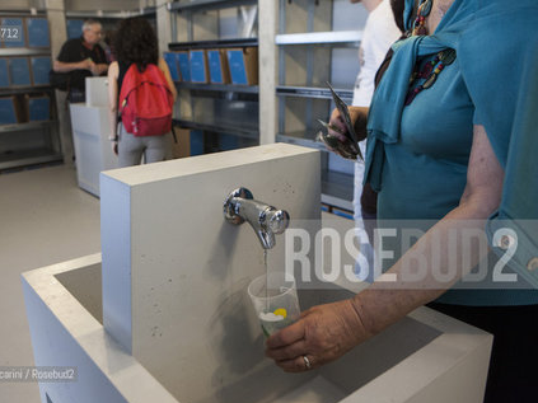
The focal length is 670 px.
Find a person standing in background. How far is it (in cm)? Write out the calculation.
Location: (140, 56)
Endpoints: (134, 18), (136, 164)
Size in the image = √((136 - 134)² + (164 - 18)²) = 146 px
Physical size ≈ 87.1 cm
Distance from the camera = focal length × physical size / size in the image = 670 × 87.1 / 146 = 399.7 cm
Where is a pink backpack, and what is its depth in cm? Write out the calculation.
Location: (145, 102)
Endpoints: (135, 64), (149, 135)
Size in the image = √((149 - 135)² + (135 - 64)²) = 72 px
Physical size ≈ 43.8 cm
Distance from the camera = focal length × physical size / size in the image = 670 × 43.8 / 72 = 407.6 cm
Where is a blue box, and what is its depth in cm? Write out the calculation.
Location: (243, 65)
Endpoints: (242, 48), (246, 84)
Size in the image = √((246 - 242)² + (84 - 48)²) = 36 px
Physical size ≈ 25.3 cm
Distance from the camera = focal length × physical size / size in the image = 670 × 25.3 / 36 = 470.9 cm
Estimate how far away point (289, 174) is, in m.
1.73
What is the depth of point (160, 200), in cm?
155.8
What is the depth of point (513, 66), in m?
1.43
